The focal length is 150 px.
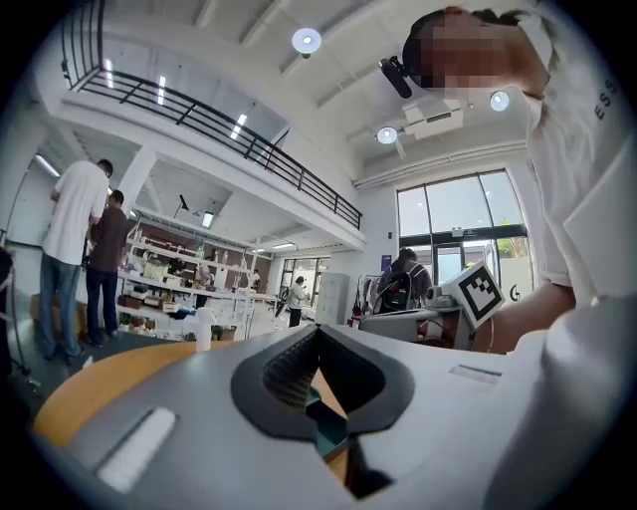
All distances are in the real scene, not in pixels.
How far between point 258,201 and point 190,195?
1.932 meters

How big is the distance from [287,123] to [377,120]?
2666mm

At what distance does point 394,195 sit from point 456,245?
2.397m

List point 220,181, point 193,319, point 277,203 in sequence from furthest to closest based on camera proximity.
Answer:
point 277,203
point 220,181
point 193,319

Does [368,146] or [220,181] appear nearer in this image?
[220,181]

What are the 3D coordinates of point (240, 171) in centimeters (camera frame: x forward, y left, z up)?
(206.9, 124.3, 129.3)

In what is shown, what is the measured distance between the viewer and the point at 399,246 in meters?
4.163

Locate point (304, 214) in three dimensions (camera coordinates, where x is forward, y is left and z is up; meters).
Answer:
(3.001, 0.295, 0.781)

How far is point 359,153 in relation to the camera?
4.889 metres

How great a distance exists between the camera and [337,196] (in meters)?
4.195

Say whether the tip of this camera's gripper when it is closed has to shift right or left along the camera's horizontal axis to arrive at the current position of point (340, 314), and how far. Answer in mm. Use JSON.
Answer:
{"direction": "right", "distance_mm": 692}

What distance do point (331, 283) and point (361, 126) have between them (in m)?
5.155

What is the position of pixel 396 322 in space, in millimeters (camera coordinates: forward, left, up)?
(161, -94, -84)

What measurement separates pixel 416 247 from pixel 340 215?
7.887 feet

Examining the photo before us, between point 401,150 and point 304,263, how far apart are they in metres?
5.428

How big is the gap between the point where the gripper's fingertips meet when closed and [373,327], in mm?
98

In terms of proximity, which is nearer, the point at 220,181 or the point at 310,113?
the point at 220,181

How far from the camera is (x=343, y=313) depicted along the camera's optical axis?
4.577 meters

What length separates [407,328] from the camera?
0.154 m

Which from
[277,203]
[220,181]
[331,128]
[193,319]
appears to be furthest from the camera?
[331,128]

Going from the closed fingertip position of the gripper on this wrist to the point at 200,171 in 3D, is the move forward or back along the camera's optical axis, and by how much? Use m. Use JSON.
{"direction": "forward", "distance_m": 1.573}

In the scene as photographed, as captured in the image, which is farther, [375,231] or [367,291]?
[375,231]

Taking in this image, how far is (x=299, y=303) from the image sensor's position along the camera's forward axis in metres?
3.791

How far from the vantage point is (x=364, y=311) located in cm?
377.4

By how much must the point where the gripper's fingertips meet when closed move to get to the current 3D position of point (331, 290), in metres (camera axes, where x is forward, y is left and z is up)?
(4.649, -0.425, -1.159)

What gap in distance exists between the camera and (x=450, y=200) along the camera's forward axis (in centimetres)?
336.5

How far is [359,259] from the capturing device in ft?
15.627
